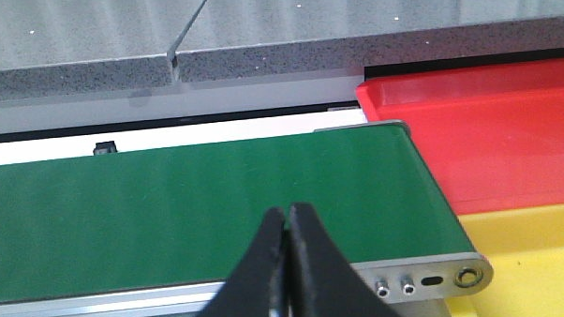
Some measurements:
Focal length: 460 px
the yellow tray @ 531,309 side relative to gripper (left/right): right
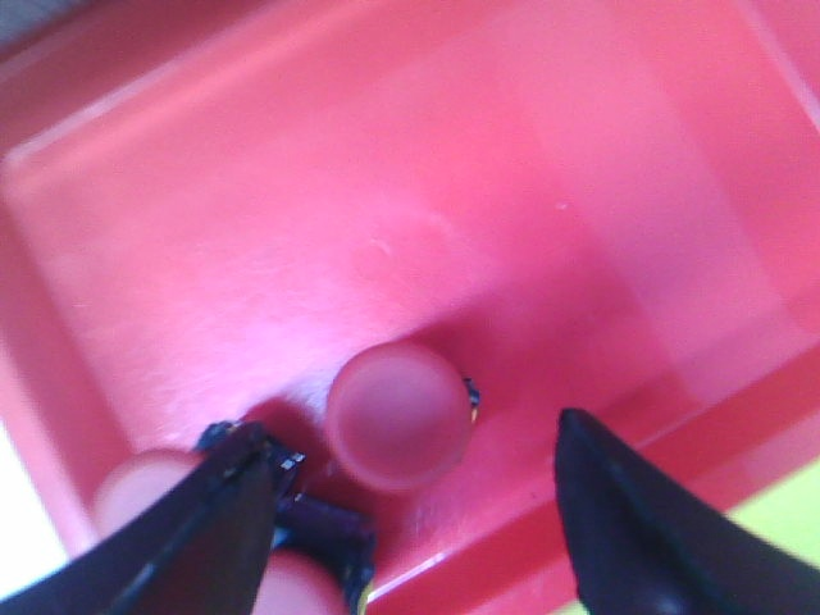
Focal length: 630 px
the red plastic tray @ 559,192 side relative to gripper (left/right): right
